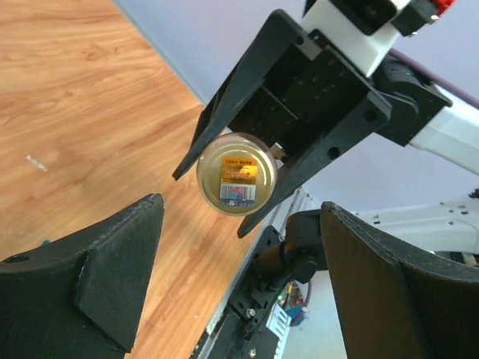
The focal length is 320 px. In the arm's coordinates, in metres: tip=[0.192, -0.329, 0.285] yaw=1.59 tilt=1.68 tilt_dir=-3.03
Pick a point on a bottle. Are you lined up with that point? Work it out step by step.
Bottle: pixel (235, 164)
Going straight down, the gripper lands at: (52, 351)
Error right in the picture ≈ -0.007 m (as if seen from straight overhead; perspective puts the point's pixel right of the landing spot)
Error up in the picture ≈ 0.023 m
Picture right, in the arm's axes = (cos(yaw), sin(yaw)) = (cos(1.59), sin(1.59)) = (-0.019, 1.000)
Picture up, in the arm's axes = (-sin(yaw), cos(yaw)) = (-1.000, -0.019)
Move = error right × picture right + error up × picture up = -0.007 × (-0.019, 1.000) + 0.023 × (-1.000, -0.019) = (-0.023, -0.007) m
New position = tip + move = (0.192, -0.329) + (-0.023, -0.007) = (0.169, -0.336) m
Length of the move = √((-0.023)² + (-0.007)²) = 0.024 m
Lined up (within 0.02 m)? 0.024 ≥ 0.02, so no
